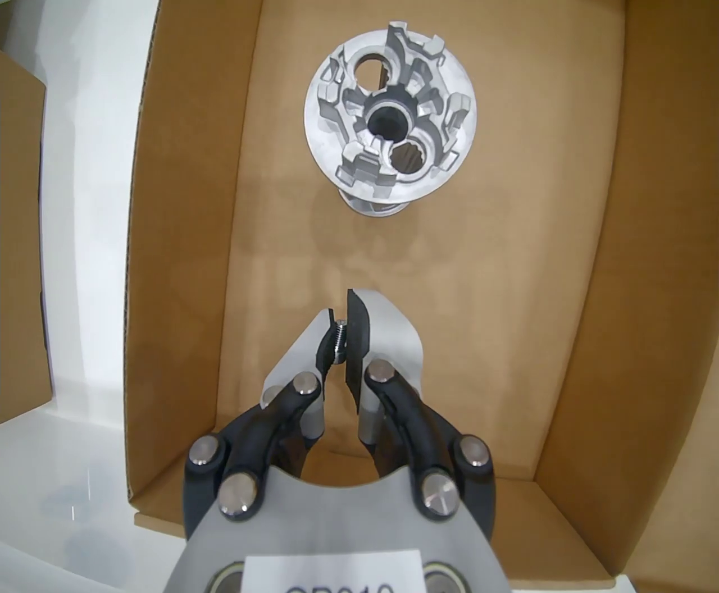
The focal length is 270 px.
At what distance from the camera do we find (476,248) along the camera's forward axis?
0.159 meters

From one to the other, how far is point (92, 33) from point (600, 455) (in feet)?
1.267

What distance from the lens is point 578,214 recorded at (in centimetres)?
15.3

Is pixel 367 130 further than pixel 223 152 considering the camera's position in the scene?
No

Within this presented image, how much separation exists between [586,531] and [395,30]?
23.3cm

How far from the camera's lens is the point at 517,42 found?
0.468 feet

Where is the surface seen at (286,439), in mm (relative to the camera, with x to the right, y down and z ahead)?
(-19, 42, 75)

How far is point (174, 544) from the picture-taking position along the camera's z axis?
19.0cm

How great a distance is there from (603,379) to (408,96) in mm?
166

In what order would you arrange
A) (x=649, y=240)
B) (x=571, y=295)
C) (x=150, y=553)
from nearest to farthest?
(x=649, y=240)
(x=571, y=295)
(x=150, y=553)

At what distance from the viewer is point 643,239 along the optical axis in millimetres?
126

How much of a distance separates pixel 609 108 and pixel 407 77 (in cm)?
14.5

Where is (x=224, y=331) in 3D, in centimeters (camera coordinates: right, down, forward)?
(-7.8, 2.4, 16.0)

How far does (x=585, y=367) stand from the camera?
0.148 m

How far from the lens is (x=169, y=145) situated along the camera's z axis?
0.099 metres

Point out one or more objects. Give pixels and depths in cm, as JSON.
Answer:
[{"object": "small threaded bolt", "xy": [337, 336], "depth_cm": 11.8}, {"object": "large cast metal hub", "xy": [390, 147], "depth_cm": 9.3}]

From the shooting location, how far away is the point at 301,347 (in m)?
0.103

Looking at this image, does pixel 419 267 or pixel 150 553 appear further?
pixel 150 553
